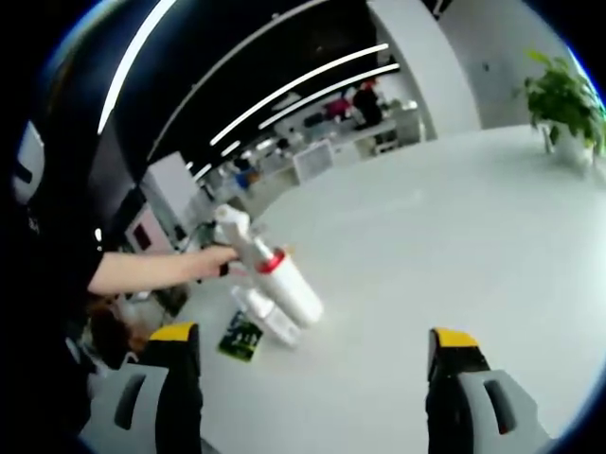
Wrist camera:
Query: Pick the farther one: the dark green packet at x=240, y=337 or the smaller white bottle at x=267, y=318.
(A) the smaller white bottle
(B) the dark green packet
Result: B
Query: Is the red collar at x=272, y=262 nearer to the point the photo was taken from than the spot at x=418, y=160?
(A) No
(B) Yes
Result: B
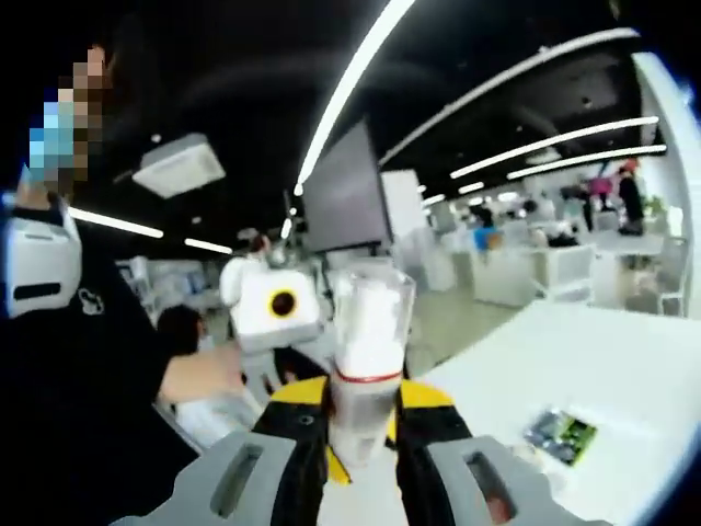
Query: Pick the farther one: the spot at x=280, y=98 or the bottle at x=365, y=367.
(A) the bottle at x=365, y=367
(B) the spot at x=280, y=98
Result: B
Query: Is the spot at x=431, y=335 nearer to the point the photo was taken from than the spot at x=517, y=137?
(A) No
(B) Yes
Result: B
